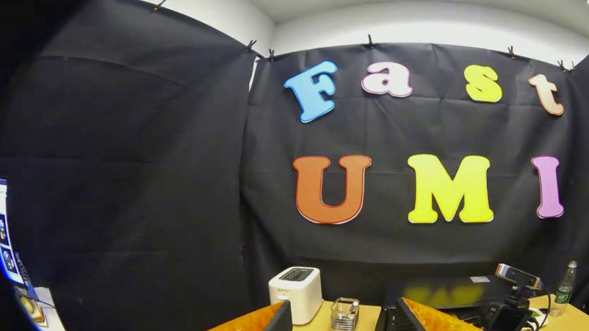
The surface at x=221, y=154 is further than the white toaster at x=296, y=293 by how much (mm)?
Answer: The surface at x=221, y=154 is 393 millimetres farther back.
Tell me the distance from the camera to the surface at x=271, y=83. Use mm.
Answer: The camera is 1164 millimetres from the surface at x=271, y=83.
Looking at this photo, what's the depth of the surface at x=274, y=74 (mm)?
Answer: Somewhere near 1184 millimetres.
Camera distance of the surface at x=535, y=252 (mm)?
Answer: It's roughly 457 millimetres from the lens.
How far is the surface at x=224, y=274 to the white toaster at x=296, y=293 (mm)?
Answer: roughly 416 millimetres
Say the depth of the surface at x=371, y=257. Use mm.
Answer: It's about 724 millimetres away.
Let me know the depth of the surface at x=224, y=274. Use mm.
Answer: 815 millimetres from the camera.
